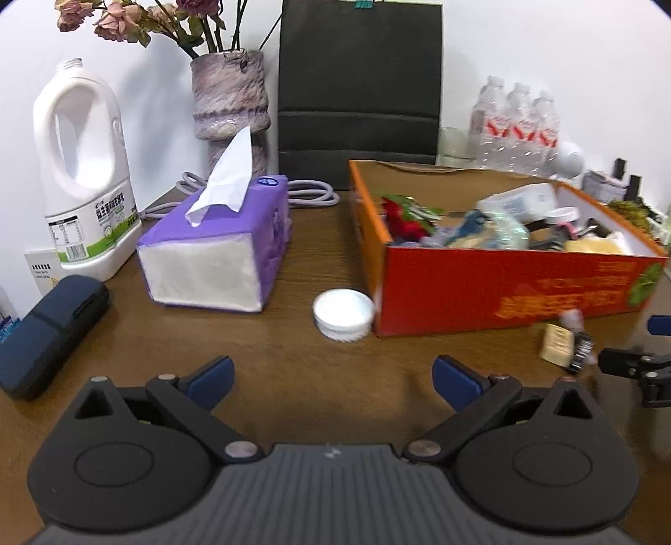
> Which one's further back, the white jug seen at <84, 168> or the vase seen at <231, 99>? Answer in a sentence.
Of the two, the white jug seen at <84, 168> and the vase seen at <231, 99>, the farther is the vase.
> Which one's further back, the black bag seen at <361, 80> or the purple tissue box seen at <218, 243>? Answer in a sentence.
Of the two, the black bag seen at <361, 80> and the purple tissue box seen at <218, 243>, the farther is the black bag.
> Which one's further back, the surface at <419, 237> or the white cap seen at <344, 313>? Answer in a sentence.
Of the two, the surface at <419, 237> and the white cap seen at <344, 313>, the farther is the surface at <419, 237>.
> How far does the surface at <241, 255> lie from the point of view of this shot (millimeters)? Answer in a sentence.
In camera coordinates, the surface at <241, 255> has a depth of 202 millimeters.
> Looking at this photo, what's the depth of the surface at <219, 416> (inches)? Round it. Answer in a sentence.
The depth of the surface at <219, 416> is 6 inches.
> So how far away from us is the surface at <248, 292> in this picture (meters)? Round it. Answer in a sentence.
The surface at <248, 292> sits 0.22 meters from the camera.
